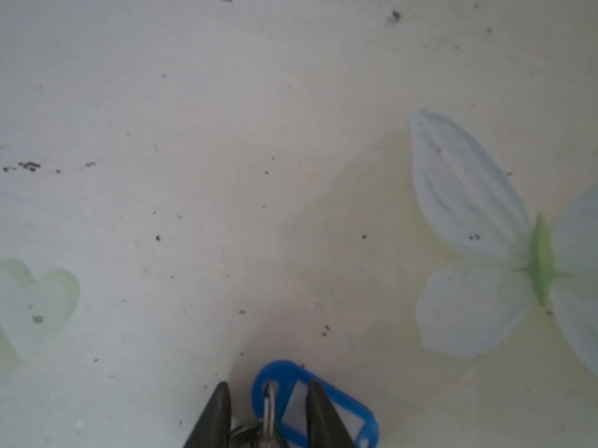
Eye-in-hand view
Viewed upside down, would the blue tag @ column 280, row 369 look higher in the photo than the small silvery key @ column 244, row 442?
No.
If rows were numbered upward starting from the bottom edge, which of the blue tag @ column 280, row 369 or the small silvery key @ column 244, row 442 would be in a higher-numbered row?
The blue tag.
